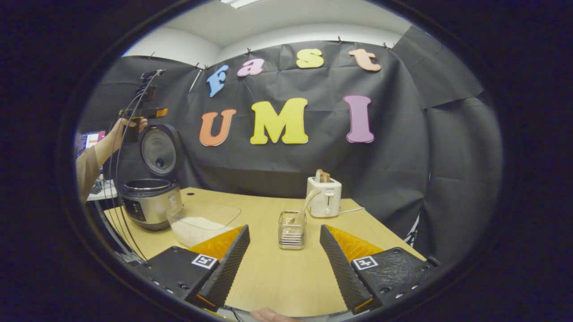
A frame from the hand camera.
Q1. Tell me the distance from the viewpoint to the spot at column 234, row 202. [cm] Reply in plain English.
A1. The spot at column 234, row 202 appears at a camera distance of 75 cm.

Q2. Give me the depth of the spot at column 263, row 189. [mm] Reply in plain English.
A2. The camera is separated from the spot at column 263, row 189 by 885 mm.

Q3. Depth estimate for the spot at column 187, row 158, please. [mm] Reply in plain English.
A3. The camera is separated from the spot at column 187, row 158 by 977 mm.

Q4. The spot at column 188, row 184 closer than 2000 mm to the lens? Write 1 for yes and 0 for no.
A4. 1

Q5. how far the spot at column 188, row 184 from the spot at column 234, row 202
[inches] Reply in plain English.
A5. The estimated distance from the spot at column 234, row 202 to the spot at column 188, row 184 is 23 in.

